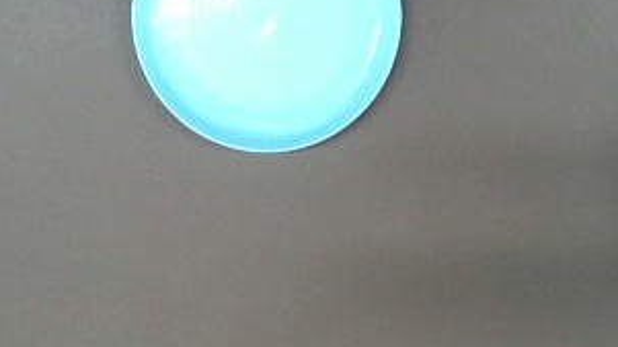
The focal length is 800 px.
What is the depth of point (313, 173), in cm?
58.1
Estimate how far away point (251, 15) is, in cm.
56.0
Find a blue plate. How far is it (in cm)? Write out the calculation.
Pixel: (267, 11)
Edge pixels: (132, 15), (401, 15)
Apparent size = 401 - 132 = 269 px
Actual size ≈ 18.7 cm
Distance from the camera = focal length * actual size / apparent size = 800 * 18.7 / 269 = 55.6 cm
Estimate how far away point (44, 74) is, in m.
0.576
